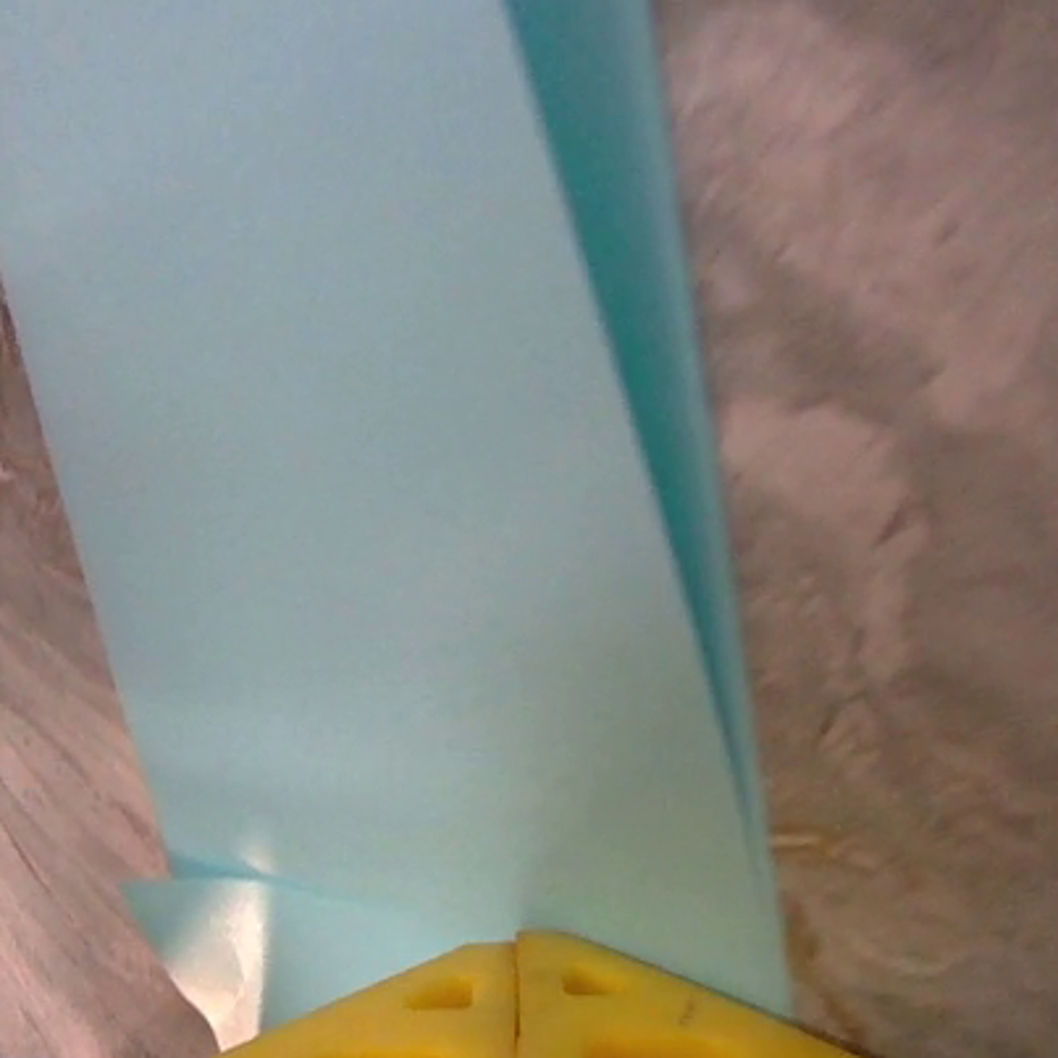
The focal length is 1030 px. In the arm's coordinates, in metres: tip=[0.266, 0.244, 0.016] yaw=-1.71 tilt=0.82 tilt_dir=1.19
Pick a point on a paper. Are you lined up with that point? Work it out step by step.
Paper: at (337, 426)
Spot straight below the gripper: (537, 976)
Error right in the picture ≈ -0.022 m
Error up in the picture ≈ 0.049 m
Picture right, in the arm's axes = (cos(yaw), sin(yaw)) = (cos(-1.71), sin(-1.71)) = (-0.139, -0.990)
Picture up, in the arm's axes = (-sin(yaw), cos(yaw)) = (0.990, -0.139)
Move = error right * picture right + error up * picture up = -0.022 * (-0.139, -0.990) + 0.049 * (0.990, -0.139) = (0.052, 0.015) m
New position = tip + move = (0.266, 0.244) + (0.052, 0.015) = (0.318, 0.259) m
Distance to move = sqrt(0.052^2 + 0.015^2) = 0.054 m
Lined up (within 0.02 m)? 0.054 >= 0.02, so no
